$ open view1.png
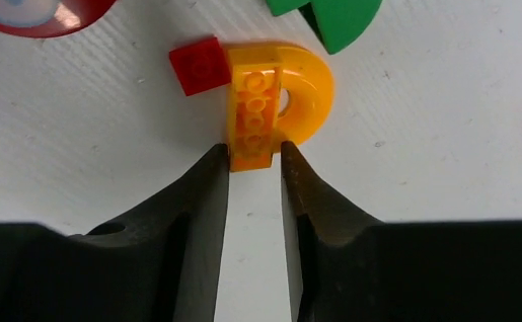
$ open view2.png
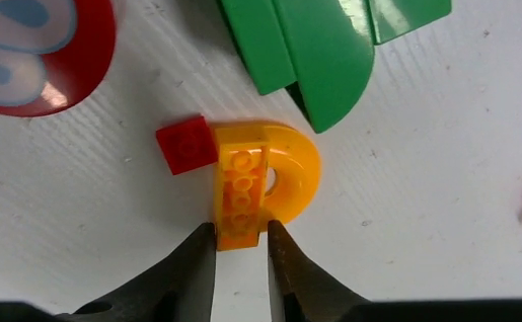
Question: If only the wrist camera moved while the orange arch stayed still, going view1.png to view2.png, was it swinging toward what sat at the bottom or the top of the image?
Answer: the top

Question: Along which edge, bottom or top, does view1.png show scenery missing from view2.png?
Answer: bottom

